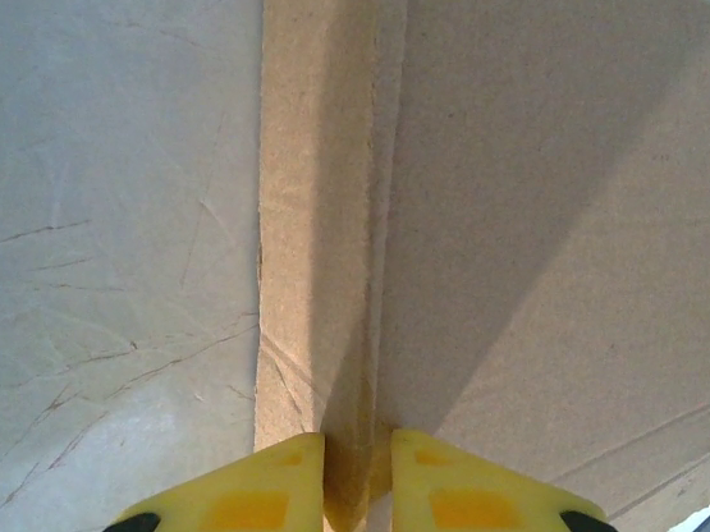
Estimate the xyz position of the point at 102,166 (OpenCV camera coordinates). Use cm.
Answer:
(-4.3, -1.7, 8.6)

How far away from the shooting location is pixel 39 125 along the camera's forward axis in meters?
0.079

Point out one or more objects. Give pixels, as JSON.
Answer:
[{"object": "paper box", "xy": [566, 243]}]

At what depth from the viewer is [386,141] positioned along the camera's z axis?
0.084 metres

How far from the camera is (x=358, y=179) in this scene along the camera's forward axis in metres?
0.085

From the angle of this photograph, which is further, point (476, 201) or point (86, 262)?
point (476, 201)

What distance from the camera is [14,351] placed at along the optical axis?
84mm

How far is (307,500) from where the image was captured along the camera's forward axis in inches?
2.61

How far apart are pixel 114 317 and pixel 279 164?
0.043m

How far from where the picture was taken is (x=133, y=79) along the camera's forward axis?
0.280 ft

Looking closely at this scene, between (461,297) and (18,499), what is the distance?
3.90 inches

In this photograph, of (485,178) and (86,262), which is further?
(485,178)

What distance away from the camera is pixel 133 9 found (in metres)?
0.083

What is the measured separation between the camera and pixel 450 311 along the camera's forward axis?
0.120 metres

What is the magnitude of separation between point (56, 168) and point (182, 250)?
26mm

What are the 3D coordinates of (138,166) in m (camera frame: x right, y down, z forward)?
(-0.039, -0.018, 0.089)

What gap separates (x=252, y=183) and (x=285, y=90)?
2.0 centimetres
